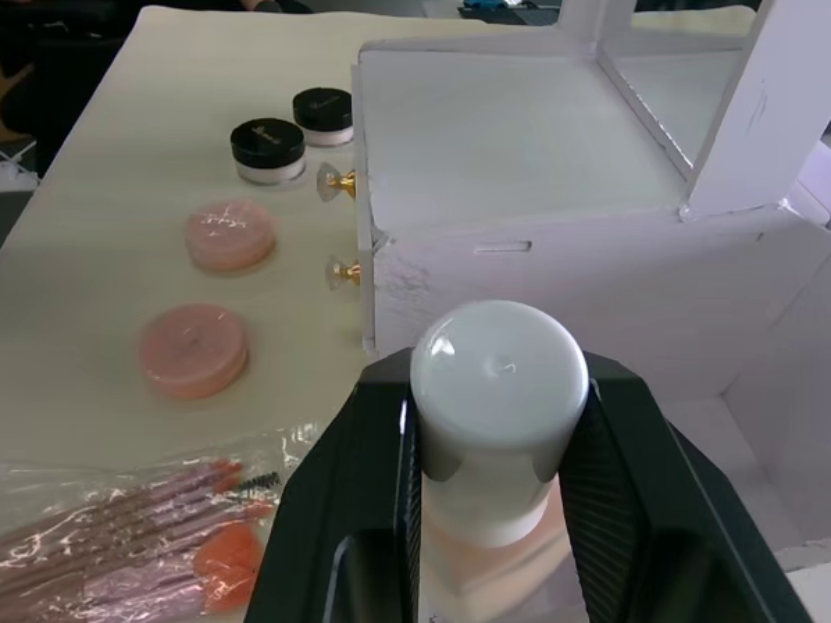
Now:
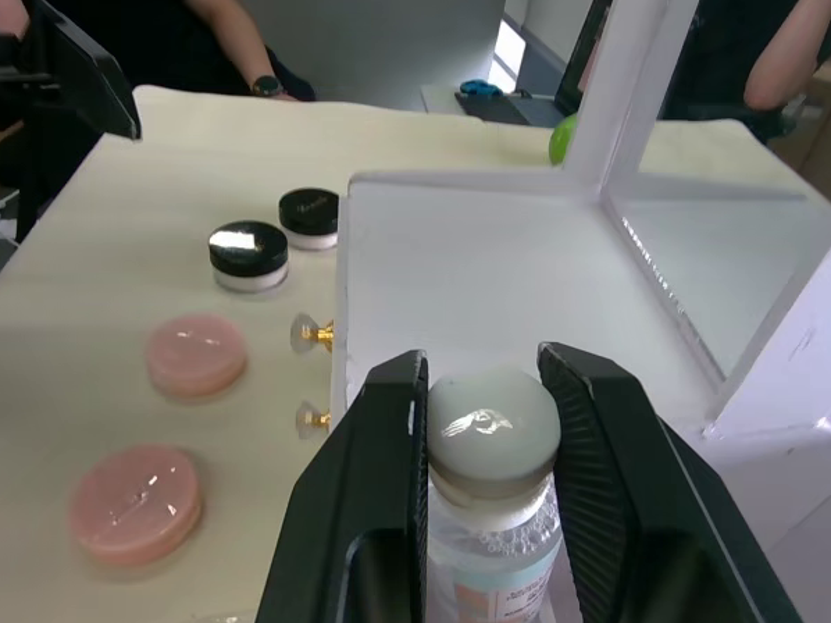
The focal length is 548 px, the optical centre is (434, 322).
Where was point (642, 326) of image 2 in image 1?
[632, 153]
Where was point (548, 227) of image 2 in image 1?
[546, 82]
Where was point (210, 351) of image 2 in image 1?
[241, 231]
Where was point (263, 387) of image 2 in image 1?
[292, 259]
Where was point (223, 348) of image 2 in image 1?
[252, 228]
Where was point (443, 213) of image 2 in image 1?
[449, 73]
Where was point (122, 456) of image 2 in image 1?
[175, 315]
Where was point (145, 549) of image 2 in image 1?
[203, 383]
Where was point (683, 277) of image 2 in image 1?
[670, 112]
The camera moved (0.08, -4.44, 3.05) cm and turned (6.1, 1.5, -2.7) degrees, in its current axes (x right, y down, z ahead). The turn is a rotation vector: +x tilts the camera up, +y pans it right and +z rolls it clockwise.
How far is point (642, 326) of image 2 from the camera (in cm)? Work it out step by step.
In image 1: (632, 153)
Lens distortion: small
Without the rotation = (632, 153) rotated by (-6.1, -1.5, 2.7) degrees = (617, 225)
Shift in y = 225 - 326 = -101 px
Pixels from centre = 225 - 322 = -97 px
Depth = (focal length * move down - pixels from centre * move ahead) / shift = (548 * (-4.44) - (-97) * 3.05) / (-101) = (-2433.12 - (-295.85)) / (-101) = -2137.27 / (-101) = 21.2 cm
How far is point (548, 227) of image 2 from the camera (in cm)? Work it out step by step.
In image 1: (546, 82)
Lens distortion: small
Without the rotation = (546, 82) rotated by (-6.1, -1.5, 2.7) degrees = (536, 155)
Shift in y = 155 - 227 = -72 px
Pixels from centre = 155 - 322 = -167 px
Depth = (focal length * move down - pixels from centre * move ahead) / shift = (548 * (-4.44) - (-167) * 3.05) / (-72) = (-2433.12 - (-509.35)) / (-72) = -1923.77 / (-72) = 26.7 cm
